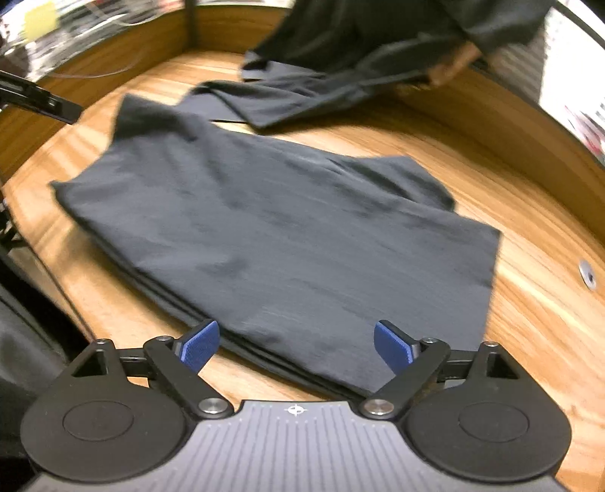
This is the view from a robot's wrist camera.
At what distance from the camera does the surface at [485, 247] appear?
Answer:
Roughly 24.2 cm
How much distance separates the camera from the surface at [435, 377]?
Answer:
Roughly 6.9 cm
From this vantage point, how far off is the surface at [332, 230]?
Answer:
Roughly 27.6 cm
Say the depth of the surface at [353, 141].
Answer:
Roughly 37.1 cm
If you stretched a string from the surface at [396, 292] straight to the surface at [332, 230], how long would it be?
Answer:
Roughly 8.7 cm
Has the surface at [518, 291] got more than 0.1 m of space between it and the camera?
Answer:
Yes
